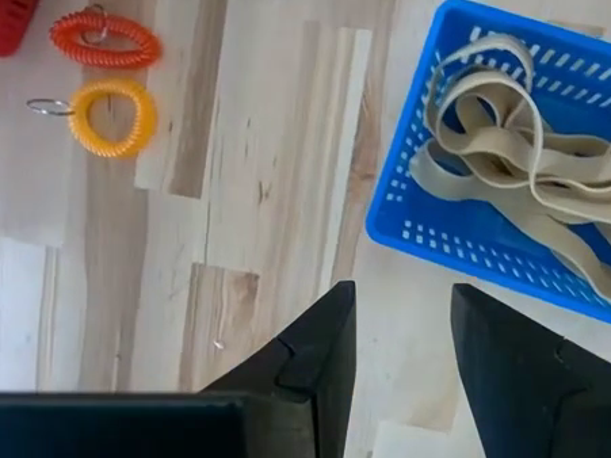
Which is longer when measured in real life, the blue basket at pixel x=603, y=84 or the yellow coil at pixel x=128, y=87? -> The blue basket.
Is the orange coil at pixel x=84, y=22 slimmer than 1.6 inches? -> Yep.
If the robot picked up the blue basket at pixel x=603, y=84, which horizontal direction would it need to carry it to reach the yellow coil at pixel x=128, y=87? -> Left.
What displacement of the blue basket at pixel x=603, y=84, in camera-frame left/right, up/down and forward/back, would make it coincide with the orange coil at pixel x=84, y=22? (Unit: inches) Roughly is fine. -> Left: 11 inches; up: 2 inches; forward: 2 inches.
